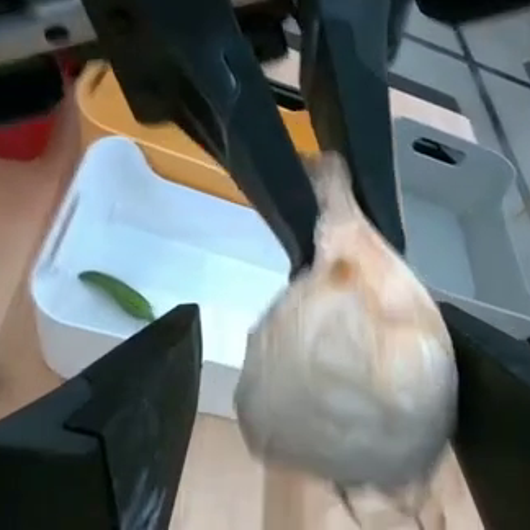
- Check whether the white basket seen at (x=143, y=275) sits less than 14 centimeters away from the jaw tips.
- Nope.
